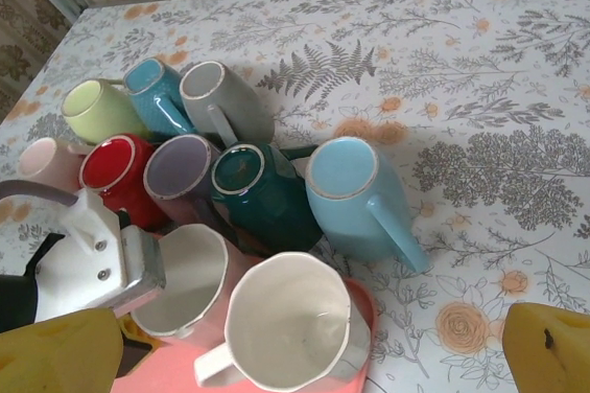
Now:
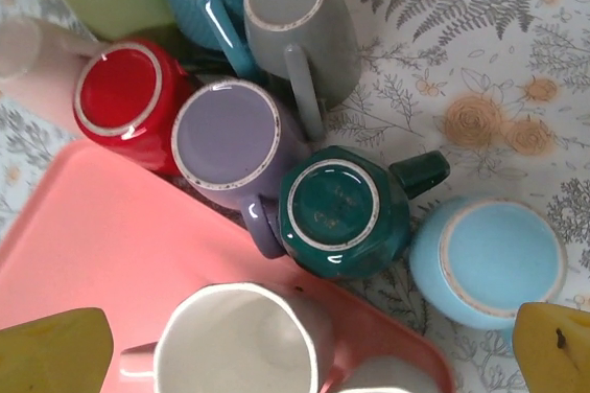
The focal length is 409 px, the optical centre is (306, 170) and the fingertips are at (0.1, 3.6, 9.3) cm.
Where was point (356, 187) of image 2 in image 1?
[251, 155]
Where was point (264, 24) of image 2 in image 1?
[192, 97]
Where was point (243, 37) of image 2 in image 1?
[185, 115]
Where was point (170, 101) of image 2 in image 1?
[141, 160]
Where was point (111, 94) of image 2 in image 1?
[103, 166]
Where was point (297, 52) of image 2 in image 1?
[215, 109]
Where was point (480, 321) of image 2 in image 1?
[348, 213]
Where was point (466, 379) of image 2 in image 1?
[387, 304]
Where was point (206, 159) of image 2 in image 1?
[165, 184]
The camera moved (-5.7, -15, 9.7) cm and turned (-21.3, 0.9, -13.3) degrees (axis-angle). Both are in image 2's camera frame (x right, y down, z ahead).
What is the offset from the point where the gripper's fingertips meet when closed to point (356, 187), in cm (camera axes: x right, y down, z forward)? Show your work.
Same point in image 1: (251, 155)
Lens distortion: small
With the camera's turn undone = (251, 155) rotated by (21.3, -0.9, 13.3) degrees = (263, -21)
Disparity in y = -21 - 187 = -208 px
Pixels from centre = -21 - 170 = -191 px
Depth = (focal length * move down - pixels from centre * move ahead) / disparity = (409 * (-15) - (-191) * 9.7) / (-208) = (-6135 - (-1852.7)) / (-208) = -4282.3 / (-208) = 20.6 cm
Right of the camera = (x - centre x) * depth / focal length = (356 - 306) * 20.6 / 409 = 2.5 cm
Down from the camera = (y - centre y) * depth / focal length = (187 - 170) * 20.6 / 409 = 0.9 cm
From the fingertips = (right, down, depth) - fingertips = (2.5, 0.9, 20.6) - (0.1, 3.6, 9.3) = (2.4, -2.7, 11.3) cm
If I closed now, would that point be between the fingertips? no
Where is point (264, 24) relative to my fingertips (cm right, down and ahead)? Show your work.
Same point in image 1: (192, 97)
Lens distortion: small
With the camera's turn undone = (192, 97) rotated by (21.3, -0.9, 13.3) degrees = (208, -111)
Disparity in y = -111 - 24 = -135 px
Pixels from centre = -111 - 170 = -281 px
Depth = (focal length * move down - pixels from centre * move ahead) / disparity = (409 * (-15) - (-281) * 9.7) / (-135) = (-6135 - (-2725.7)) / (-135) = -3409.3 / (-135) = 25.3 cm
Right of the camera = (x - centre x) * depth / focal length = (264 - 306) * 25.3 / 409 = -2.6 cm
Down from the camera = (y - centre y) * depth / focal length = (24 - 170) * 25.3 / 409 = -9.0 cm
From the fingertips = (right, down, depth) - fingertips = (-2.6, -9.0, 25.3) - (0.1, 3.6, 9.3) = (-2.7, -12.6, 16.0) cm
If I closed now, would that point be between the fingertips? no
